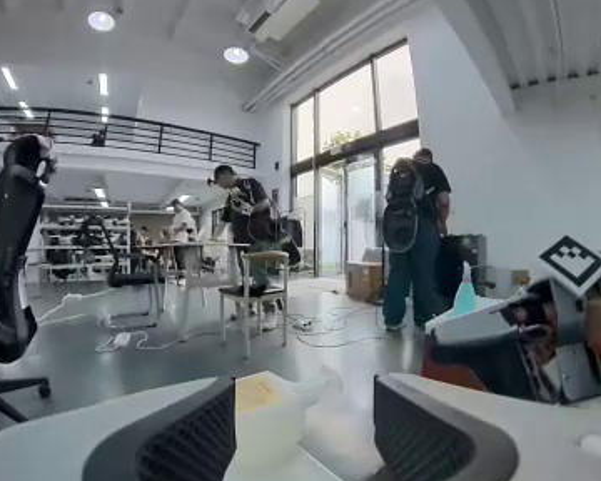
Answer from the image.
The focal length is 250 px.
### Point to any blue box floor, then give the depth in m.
I can't find the blue box floor in this picture.

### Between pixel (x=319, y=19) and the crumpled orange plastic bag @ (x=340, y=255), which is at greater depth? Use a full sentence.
I'd need a view that shows the crumpled orange plastic bag, and this one doesn't.

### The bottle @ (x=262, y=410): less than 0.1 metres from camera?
no

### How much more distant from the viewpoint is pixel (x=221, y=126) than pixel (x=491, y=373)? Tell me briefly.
I'd say 6.11 metres.

